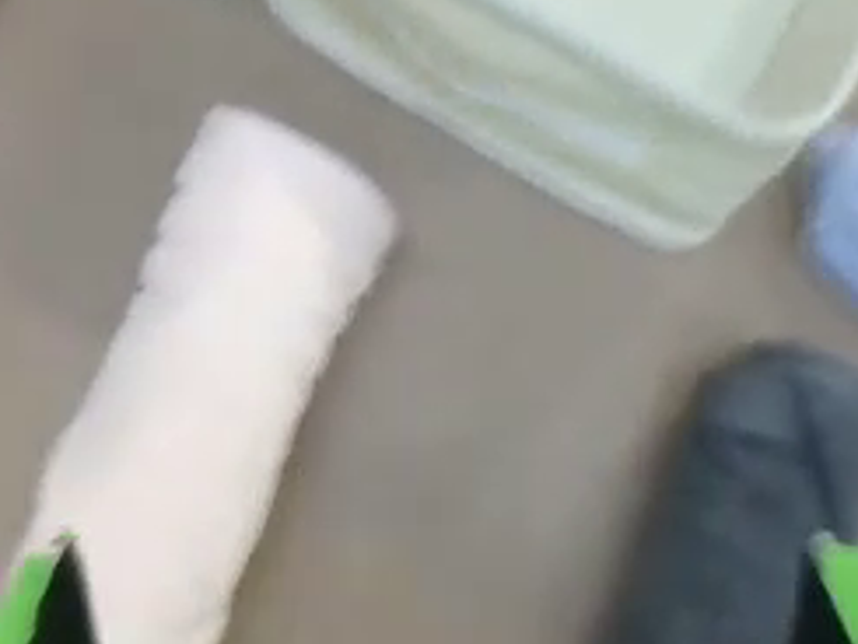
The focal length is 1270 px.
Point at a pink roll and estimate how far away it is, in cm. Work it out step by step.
Position in the image: (201, 397)
Opposite edges: (96, 371), (288, 455)
Apparent size = √((288 − 96)² + (455 − 371)²) = 210 px
Physical size ≈ 7.6 cm
Distance = focal length × physical size / apparent size = 1270 × 7.6 / 210 = 46.0 cm
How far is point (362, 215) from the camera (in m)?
0.464
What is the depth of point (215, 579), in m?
0.442
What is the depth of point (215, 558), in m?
0.440
